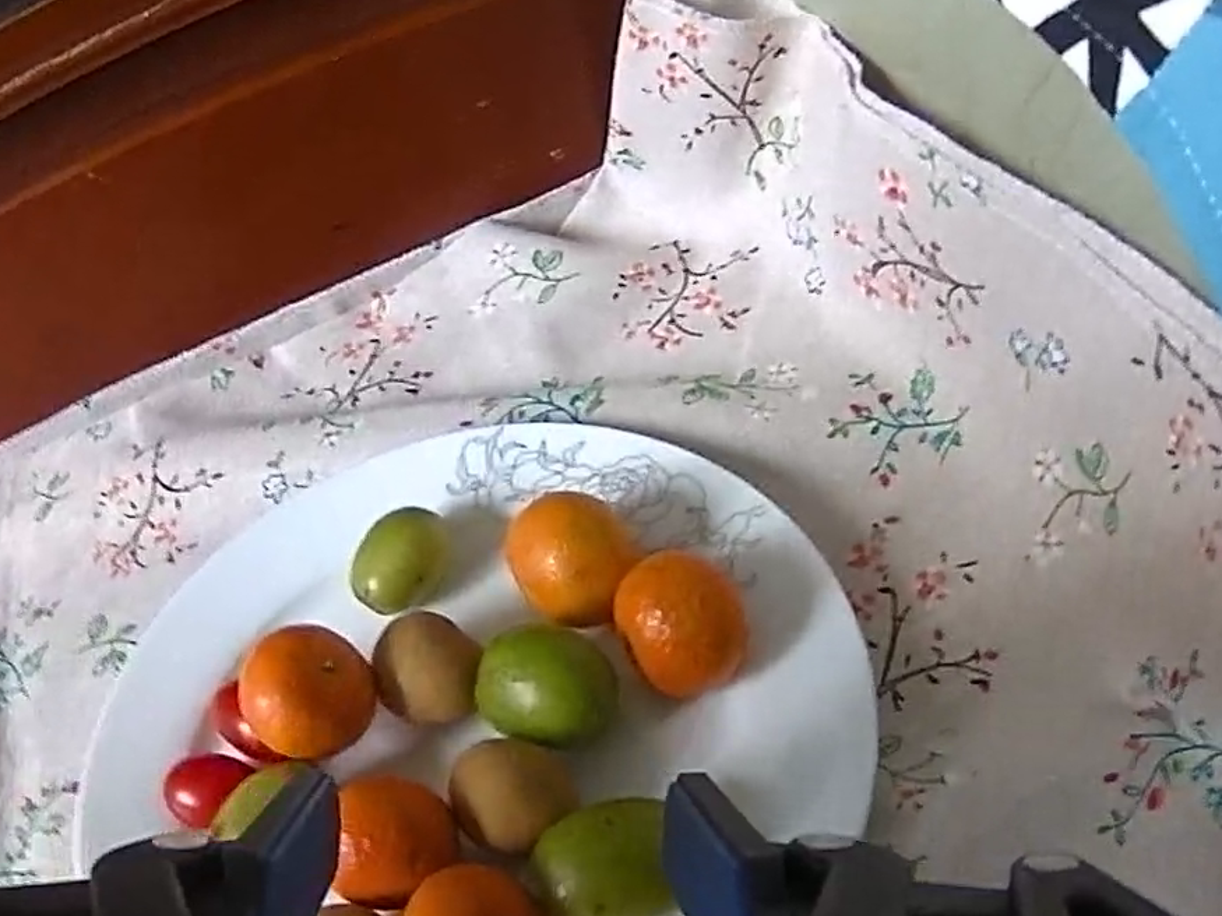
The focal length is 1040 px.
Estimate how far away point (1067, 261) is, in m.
0.201
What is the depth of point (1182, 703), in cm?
19.4
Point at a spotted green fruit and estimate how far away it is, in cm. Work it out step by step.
Location: (397, 566)
Endpoints: (352, 560), (448, 560)
Apparent span = 448 − 352 = 96 px
Actual span ≈ 2.6 cm
Distance from the camera = focal length × actual span ÷ apparent span = 1040 × 2.6 ÷ 96 = 28.2 cm
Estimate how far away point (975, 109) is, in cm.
22.1
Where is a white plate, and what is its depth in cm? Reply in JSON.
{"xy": [785, 736], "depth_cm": 22.6}
